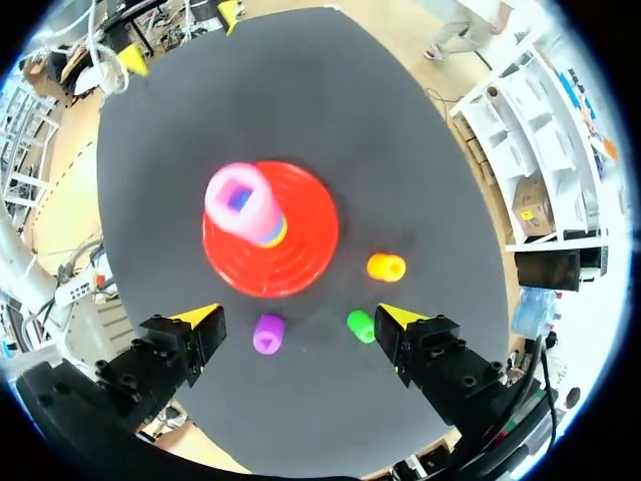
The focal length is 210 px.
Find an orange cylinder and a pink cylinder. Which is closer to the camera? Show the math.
Orange cylinder: pixel (388, 268), depth ~ 21.9 cm
Pink cylinder: pixel (238, 190), depth ~ 10.8 cm
Compare the depths: 10.8 < 21.9
Closer to the camera: pink cylinder
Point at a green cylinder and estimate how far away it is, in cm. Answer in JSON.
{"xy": [359, 323], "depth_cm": 23.0}
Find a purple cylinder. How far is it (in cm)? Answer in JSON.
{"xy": [270, 328], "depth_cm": 21.4}
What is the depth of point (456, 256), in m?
0.271
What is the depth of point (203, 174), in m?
0.266
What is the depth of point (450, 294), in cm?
26.8
